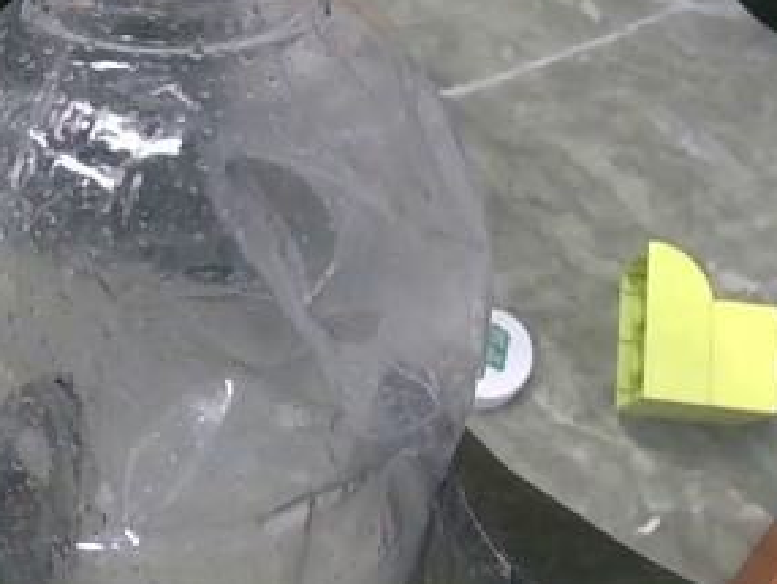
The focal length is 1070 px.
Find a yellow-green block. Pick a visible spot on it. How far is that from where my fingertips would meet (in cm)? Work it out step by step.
Where the fingertips would meet: pixel (228, 401), depth ≈ 14.9 cm
Yellow-green block: pixel (699, 332), depth ≈ 30.9 cm
Ahead = object depth − fingertip depth = 30.9 − 14.9 = 16.0 cm
Right of the fingertips ≈ 13.1 cm
Down from the fingertips ≈ 0.0 cm
Distance = √(ahead² + right² + down²) = √(16.0² + 13.1² + 0.0²) = 20.7 cm
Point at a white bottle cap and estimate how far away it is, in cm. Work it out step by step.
Position in the image: (503, 359)
Opposite edges: (499, 404), (515, 319)
Size in the image = √((515 − 499)² + (404 − 319)²) = 86 px
True size ≈ 2.7 cm
Distance = focal length × true size ÷ size in the image = 1070 × 2.7 ÷ 86 = 33.6 cm
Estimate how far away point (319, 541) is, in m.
0.092
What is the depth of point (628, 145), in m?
0.359
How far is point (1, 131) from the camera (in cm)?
8.5
